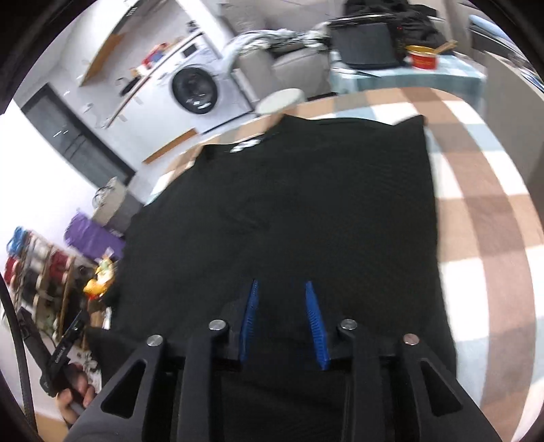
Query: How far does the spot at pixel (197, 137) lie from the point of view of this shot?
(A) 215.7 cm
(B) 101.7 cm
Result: (A) 215.7 cm
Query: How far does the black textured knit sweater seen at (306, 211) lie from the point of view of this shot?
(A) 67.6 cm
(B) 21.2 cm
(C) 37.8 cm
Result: (B) 21.2 cm
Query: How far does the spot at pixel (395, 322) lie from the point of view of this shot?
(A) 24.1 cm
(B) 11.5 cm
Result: (B) 11.5 cm
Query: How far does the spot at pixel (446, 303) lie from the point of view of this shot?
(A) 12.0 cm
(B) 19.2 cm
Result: (A) 12.0 cm
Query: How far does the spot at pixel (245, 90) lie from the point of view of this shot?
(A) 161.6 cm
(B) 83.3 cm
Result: (A) 161.6 cm
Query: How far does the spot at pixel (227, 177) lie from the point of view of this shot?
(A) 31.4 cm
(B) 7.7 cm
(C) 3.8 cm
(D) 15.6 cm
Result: (A) 31.4 cm
